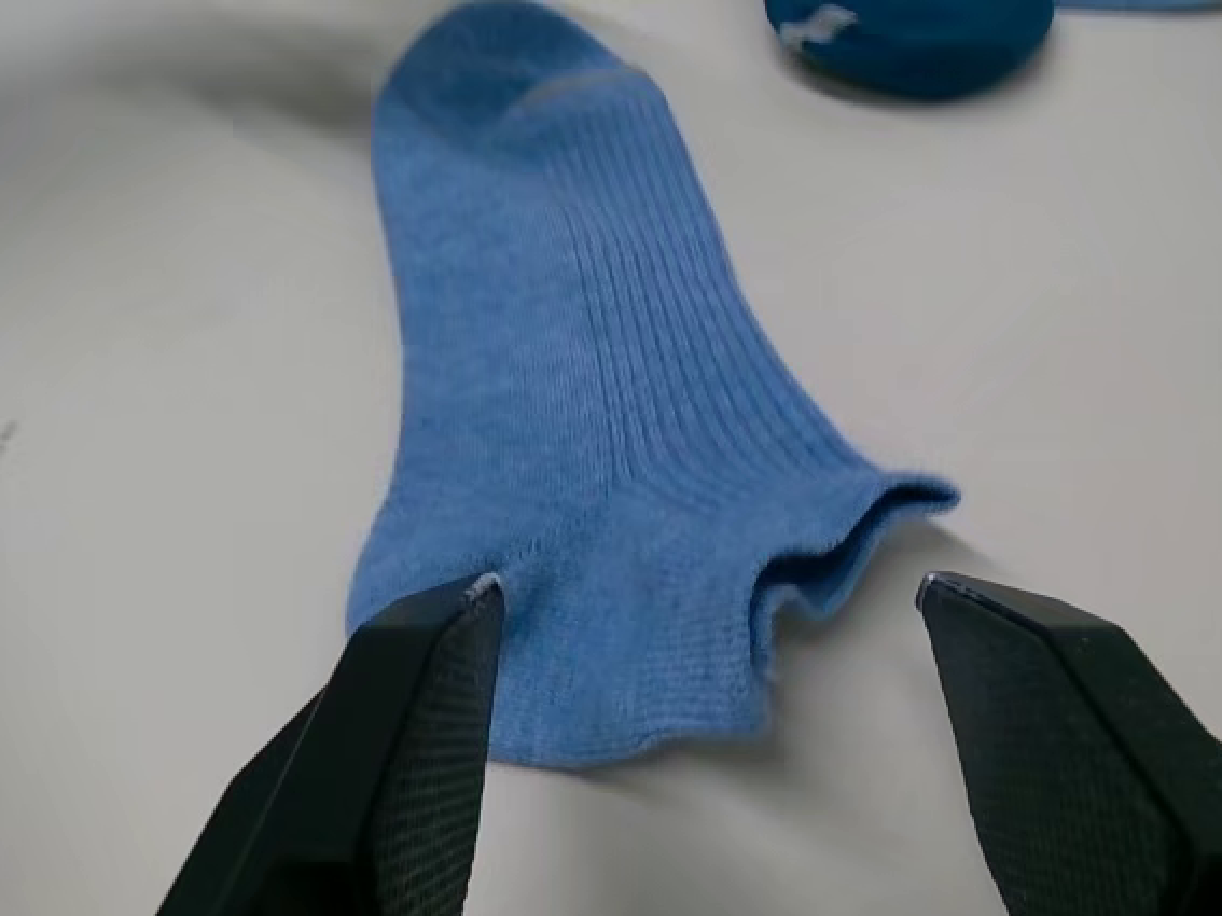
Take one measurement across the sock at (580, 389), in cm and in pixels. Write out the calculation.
Real span ≈ 9.7 cm
Endpoints: (365, 548), (731, 279)
Apparent span = √((731 − 365)² + (548 − 279)²) = 454 px
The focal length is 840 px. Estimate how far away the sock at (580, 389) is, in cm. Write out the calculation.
Distance = focal length × real span / apparent span = 840 × 9.7 / 454 = 17.9 cm
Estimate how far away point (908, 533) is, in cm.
14.2
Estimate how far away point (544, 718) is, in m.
0.131
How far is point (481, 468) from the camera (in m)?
0.171
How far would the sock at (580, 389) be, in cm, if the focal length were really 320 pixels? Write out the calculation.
Distance = focal length × real span / apparent span = 320 × 9.7 / 454 = 6.8 cm
